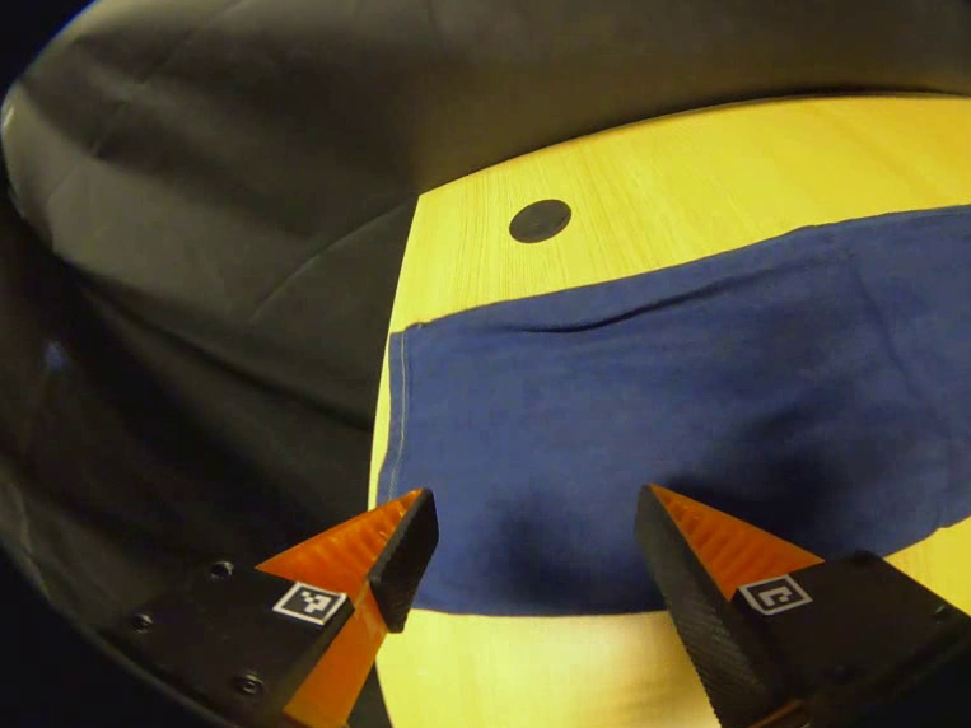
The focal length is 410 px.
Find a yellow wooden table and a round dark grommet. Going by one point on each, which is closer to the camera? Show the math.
Yellow wooden table: pixel (733, 176), depth ≈ 27.1 cm
Round dark grommet: pixel (540, 220), depth ≈ 30.7 cm
Depths: 27.1 < 30.7
Answer: yellow wooden table
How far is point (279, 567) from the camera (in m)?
0.075
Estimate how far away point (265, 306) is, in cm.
39.7
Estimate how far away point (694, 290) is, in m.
0.208
